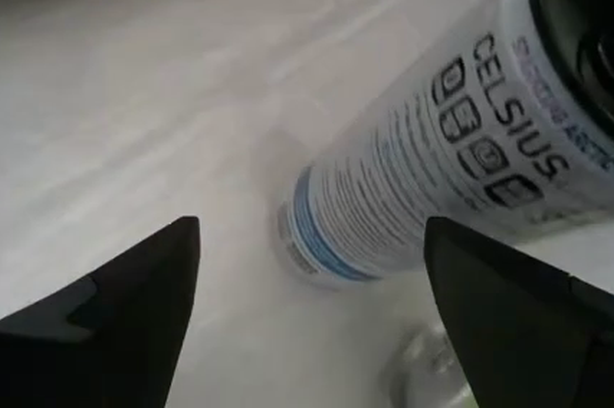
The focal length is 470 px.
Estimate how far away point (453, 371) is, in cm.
18.1
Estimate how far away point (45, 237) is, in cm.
18.6
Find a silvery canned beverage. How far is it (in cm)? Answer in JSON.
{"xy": [545, 128], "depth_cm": 8.8}
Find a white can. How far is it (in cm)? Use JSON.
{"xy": [475, 147], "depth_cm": 10.2}
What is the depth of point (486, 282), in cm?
8.0
